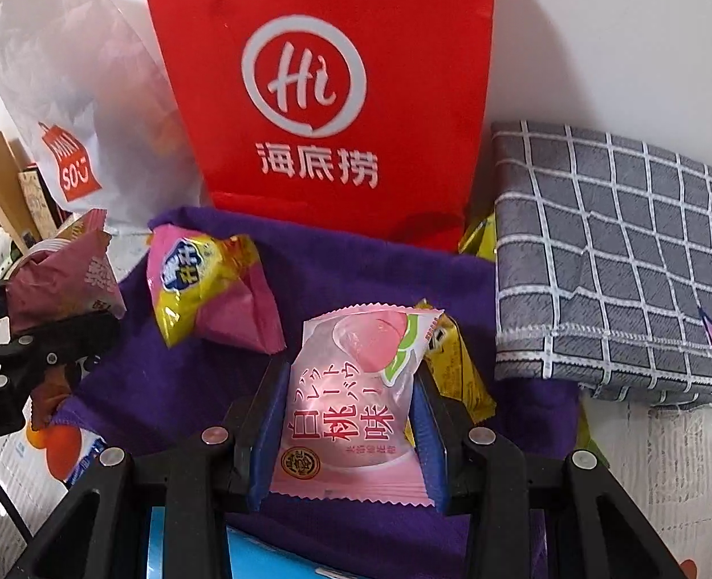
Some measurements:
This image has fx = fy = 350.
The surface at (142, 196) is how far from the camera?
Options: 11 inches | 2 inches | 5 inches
11 inches
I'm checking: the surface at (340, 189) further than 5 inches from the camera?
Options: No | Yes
Yes
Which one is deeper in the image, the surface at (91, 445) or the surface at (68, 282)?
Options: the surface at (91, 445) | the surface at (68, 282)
the surface at (91, 445)
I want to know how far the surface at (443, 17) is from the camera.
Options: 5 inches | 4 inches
5 inches
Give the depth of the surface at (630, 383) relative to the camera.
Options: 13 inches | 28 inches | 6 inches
6 inches
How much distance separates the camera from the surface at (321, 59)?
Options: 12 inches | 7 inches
7 inches
